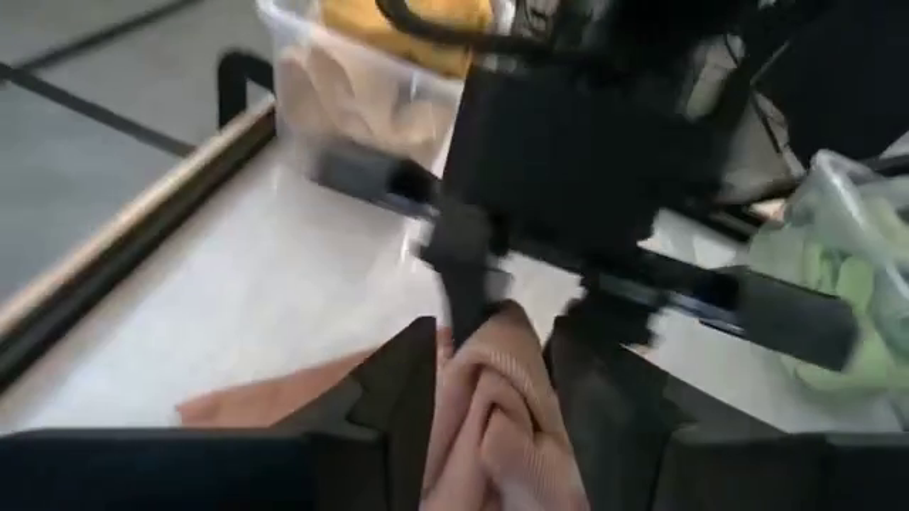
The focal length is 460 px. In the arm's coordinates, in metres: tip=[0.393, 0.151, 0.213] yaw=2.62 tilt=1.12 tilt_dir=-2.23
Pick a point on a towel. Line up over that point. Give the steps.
Towel: at (490, 372)
Spot straight below the gripper: below the image
Offset right in the image ~ 0.012 m
Offset up in the image ~ 0.015 m
Image right, in the arm's axes = (cos(yaw), sin(yaw)) = (cos(2.62), sin(2.62)) = (-0.867, 0.498)
Image up, in the arm's axes = (-sin(yaw), cos(yaw)) = (-0.498, -0.867)
Move = offset right * image right + offset up * image up = 0.012 * (-0.867, 0.498) + 0.015 * (-0.498, -0.867) = (-0.018, -0.007) m
Goal = tip + move = (0.393, 0.151) + (-0.018, -0.007) = (0.375, 0.144) m
Length of the move = sqrt((-0.018)**2 + (-0.007)**2) = 0.019 m
Lined up before the move (within 0.02 m)? 0.019 < 0.02, so yes
